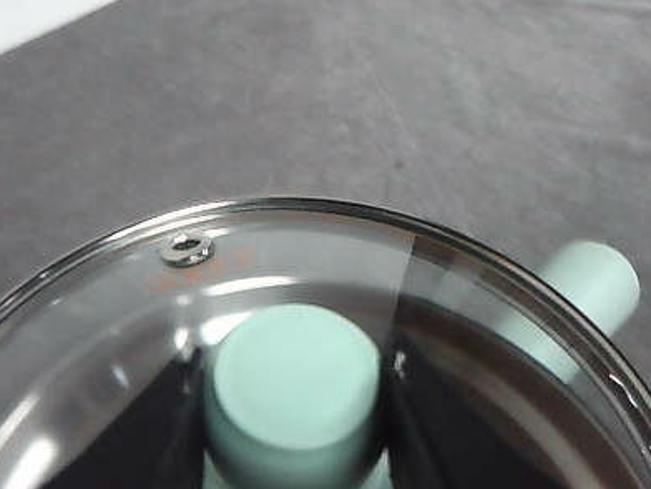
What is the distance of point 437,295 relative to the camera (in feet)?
0.565

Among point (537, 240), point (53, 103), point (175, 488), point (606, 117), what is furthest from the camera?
point (606, 117)

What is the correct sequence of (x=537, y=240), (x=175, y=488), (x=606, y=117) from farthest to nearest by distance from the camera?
1. (x=606, y=117)
2. (x=537, y=240)
3. (x=175, y=488)

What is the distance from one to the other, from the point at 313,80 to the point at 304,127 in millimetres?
57

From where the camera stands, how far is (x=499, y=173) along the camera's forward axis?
19.33 inches

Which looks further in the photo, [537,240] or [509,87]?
[509,87]

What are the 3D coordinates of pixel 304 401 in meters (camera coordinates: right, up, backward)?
(-0.003, -0.022, -0.106)

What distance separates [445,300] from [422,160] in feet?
1.081

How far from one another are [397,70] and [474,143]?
9.5cm

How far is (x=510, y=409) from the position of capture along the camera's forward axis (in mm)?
156

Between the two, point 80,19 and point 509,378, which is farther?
point 80,19

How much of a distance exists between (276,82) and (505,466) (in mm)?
477

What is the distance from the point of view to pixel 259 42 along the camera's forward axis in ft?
1.884

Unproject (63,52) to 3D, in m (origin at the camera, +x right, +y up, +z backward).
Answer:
(-0.192, 0.141, -0.538)

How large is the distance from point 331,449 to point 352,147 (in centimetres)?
40.2

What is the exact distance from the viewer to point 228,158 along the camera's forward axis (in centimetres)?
47.3

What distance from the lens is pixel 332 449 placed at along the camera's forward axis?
0.103m

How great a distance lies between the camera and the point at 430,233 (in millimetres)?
183

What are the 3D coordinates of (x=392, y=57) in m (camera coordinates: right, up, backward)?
(0.052, 0.145, -0.577)

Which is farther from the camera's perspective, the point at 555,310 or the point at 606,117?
the point at 606,117

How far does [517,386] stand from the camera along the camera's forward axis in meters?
0.158

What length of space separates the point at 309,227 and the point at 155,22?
1.472 feet

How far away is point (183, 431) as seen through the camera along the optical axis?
0.099 meters
